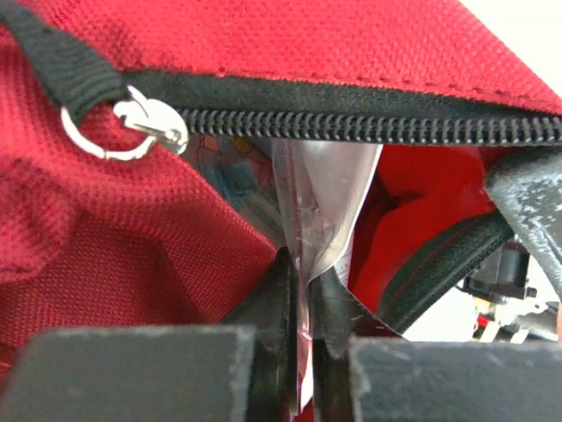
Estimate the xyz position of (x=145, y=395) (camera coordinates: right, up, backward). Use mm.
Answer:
(-11, -15, -31)

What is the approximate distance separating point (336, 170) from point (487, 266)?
17.19 inches

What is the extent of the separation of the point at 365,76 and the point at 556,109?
3.4cm

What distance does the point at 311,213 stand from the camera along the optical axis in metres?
0.106

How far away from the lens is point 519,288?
1.405 feet

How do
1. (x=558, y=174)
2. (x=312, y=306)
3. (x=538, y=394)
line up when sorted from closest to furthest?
(x=538, y=394)
(x=558, y=174)
(x=312, y=306)

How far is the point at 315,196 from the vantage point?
0.343 ft

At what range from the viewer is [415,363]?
0.103 ft

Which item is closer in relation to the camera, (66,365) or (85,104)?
(66,365)

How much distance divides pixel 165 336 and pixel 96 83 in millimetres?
47

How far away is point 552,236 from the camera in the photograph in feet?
0.228

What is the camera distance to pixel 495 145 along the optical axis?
64 mm

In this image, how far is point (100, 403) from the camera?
31 mm

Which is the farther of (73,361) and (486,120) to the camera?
(486,120)

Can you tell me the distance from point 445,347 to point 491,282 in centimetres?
49.0

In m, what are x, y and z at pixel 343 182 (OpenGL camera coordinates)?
(0.017, 0.008, -0.102)

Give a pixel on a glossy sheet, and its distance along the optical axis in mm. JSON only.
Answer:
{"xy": [321, 203], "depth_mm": 105}

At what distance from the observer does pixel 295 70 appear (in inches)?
2.50

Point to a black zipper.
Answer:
[383,127]
